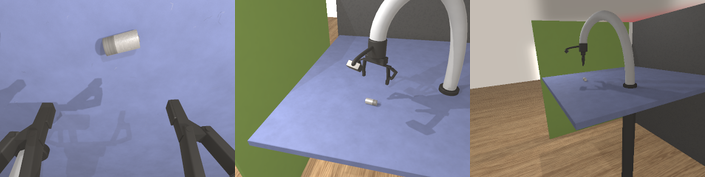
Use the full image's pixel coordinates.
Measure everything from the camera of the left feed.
pixel (x=104, y=47) to the battery at pixel (x=121, y=42) straight line: 2.4 cm
the battery at pixel (x=121, y=42) depth estimate: 23.5 cm
pixel (x=75, y=78) z-depth: 30.5 cm
pixel (x=135, y=111) vs pixel (x=104, y=47) farther: pixel (x=135, y=111)
est. distance pixel (x=57, y=21) to pixel (x=164, y=10): 14.7 cm
distance from camera to pixel (x=74, y=102): 34.7 cm
